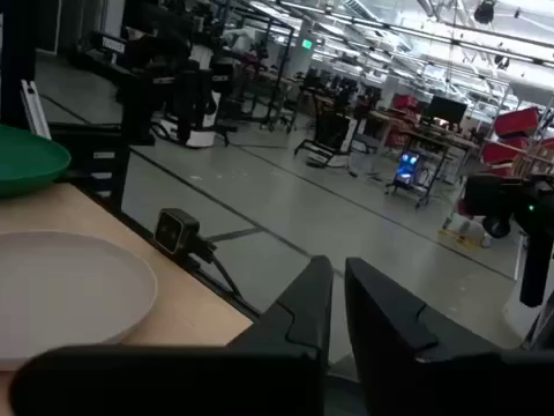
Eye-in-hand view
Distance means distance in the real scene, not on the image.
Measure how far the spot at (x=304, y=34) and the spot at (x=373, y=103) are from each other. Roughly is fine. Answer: As the crow flies, the spot at (x=304, y=34) to the spot at (x=373, y=103) is 1.2 m.
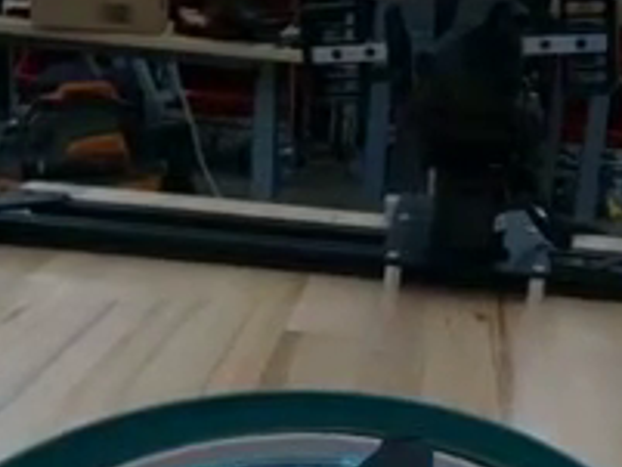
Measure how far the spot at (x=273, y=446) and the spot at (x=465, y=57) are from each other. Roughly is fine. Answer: As the crow flies, the spot at (x=273, y=446) to the spot at (x=465, y=57) is 0.3 m.
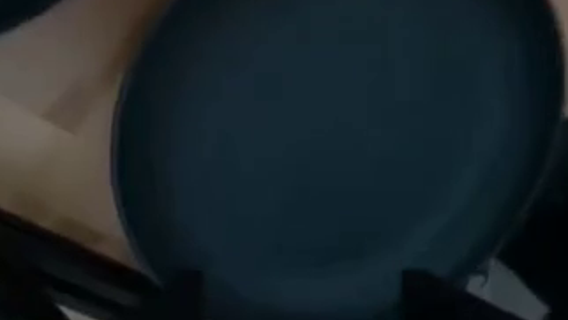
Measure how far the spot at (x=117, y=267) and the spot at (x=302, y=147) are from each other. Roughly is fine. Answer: As the crow flies, the spot at (x=117, y=267) to the spot at (x=302, y=147) is 0.1 m.
